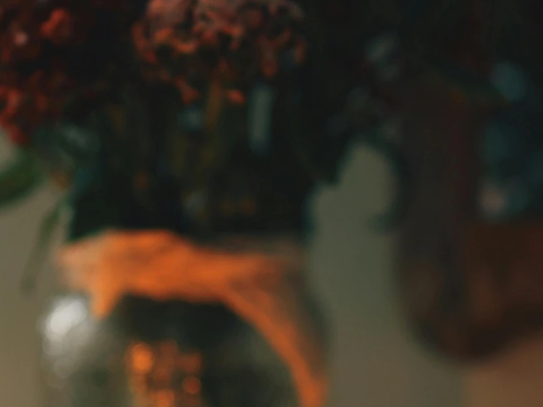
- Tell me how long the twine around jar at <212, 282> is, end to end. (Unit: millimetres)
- 132 mm
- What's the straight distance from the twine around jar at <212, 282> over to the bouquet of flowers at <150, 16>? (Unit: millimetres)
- 149 mm
